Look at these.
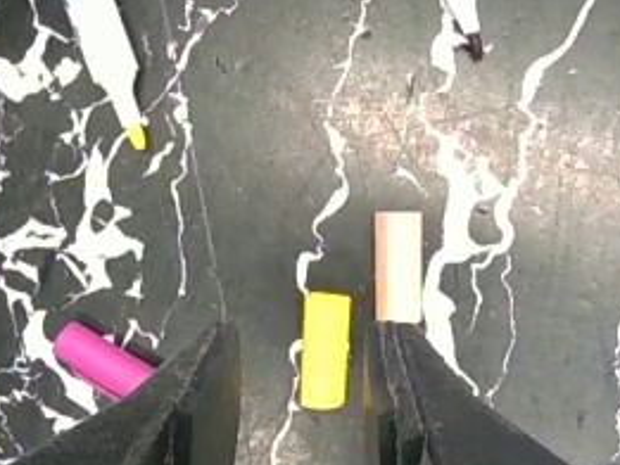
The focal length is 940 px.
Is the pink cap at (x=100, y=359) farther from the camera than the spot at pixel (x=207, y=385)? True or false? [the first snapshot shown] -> True
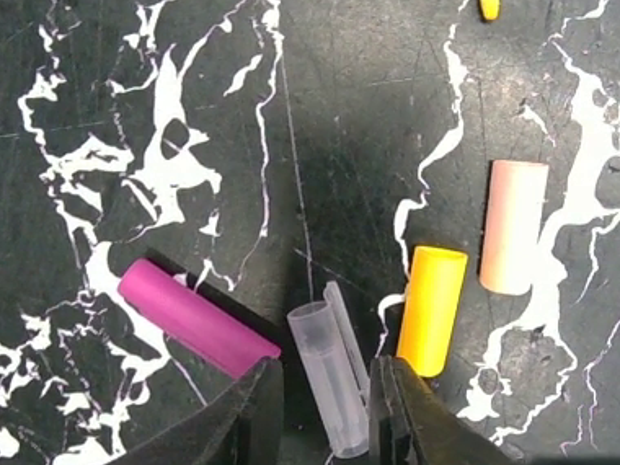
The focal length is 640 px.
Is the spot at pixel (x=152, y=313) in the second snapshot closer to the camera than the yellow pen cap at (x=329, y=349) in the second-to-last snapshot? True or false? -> True
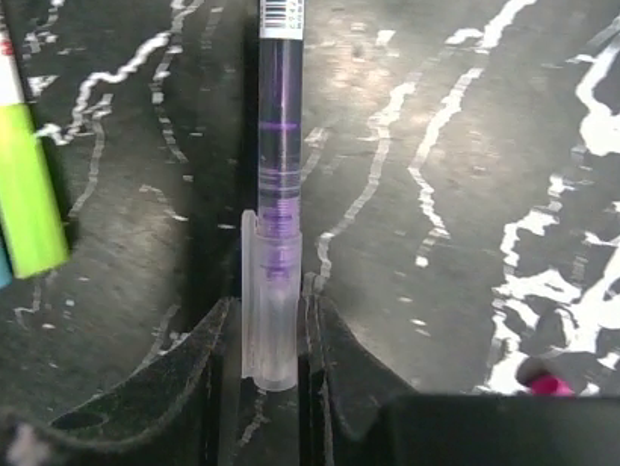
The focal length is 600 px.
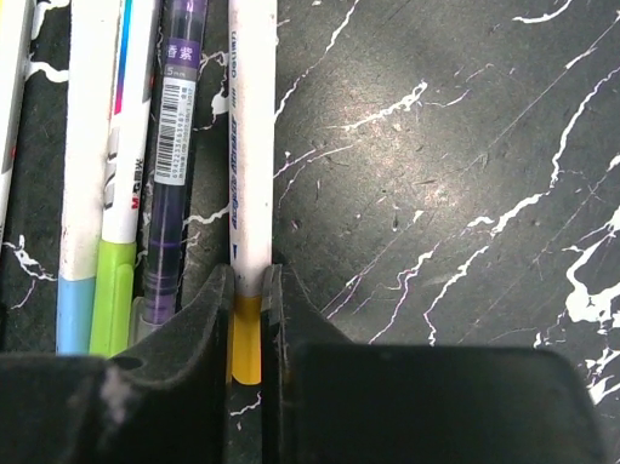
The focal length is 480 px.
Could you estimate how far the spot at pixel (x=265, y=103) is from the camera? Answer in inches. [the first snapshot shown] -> Approximately 10.2 inches
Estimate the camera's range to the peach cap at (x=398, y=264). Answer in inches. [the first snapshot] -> Approximately 9.9 inches
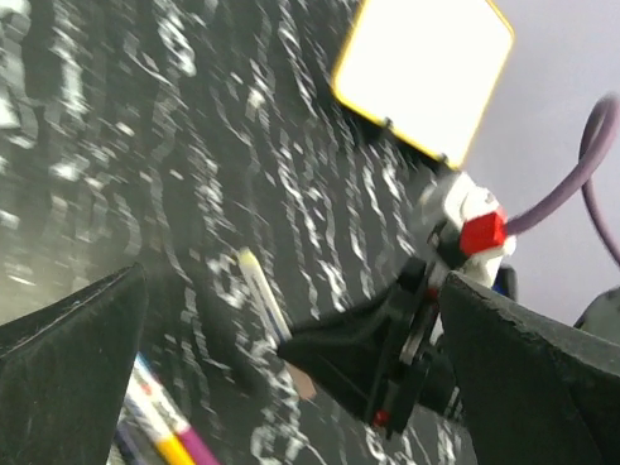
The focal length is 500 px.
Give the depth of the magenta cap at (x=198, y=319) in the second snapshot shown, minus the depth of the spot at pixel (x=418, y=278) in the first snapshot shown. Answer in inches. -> -3.8 inches
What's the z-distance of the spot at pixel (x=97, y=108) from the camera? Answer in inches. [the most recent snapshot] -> Approximately 12.8 inches
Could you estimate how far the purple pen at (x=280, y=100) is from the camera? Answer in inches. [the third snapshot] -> Approximately 5.1 inches
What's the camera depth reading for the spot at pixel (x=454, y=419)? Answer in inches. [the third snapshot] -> Approximately 1.3 inches
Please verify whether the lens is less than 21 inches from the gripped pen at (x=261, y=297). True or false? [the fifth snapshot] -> True
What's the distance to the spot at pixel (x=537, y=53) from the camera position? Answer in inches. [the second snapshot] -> Approximately 5.8 inches
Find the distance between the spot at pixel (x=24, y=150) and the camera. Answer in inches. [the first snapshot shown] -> Approximately 10.5 inches
